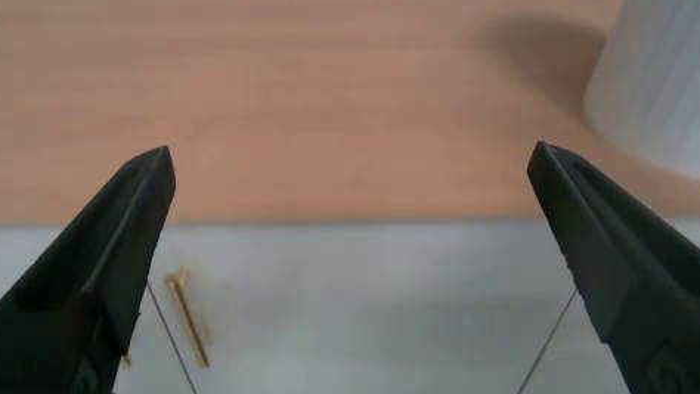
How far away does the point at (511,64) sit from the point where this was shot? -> 506 mm.
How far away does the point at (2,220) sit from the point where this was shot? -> 320 mm.
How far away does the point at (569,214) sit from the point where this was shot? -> 111 mm.
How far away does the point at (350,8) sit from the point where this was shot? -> 614 mm.
